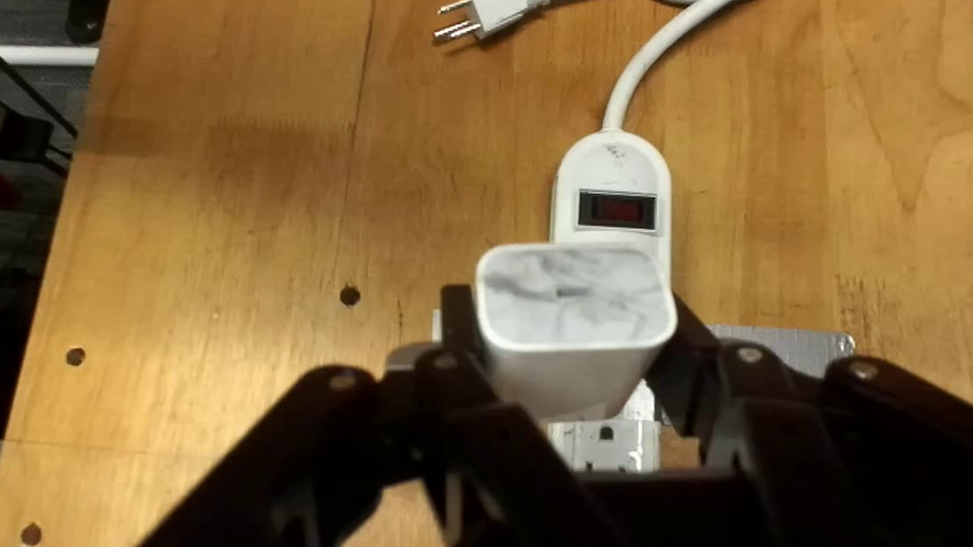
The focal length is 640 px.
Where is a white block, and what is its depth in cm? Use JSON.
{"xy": [573, 297], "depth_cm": 14.2}
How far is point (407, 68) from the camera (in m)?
0.33
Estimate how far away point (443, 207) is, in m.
0.31
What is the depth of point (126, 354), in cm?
30.0
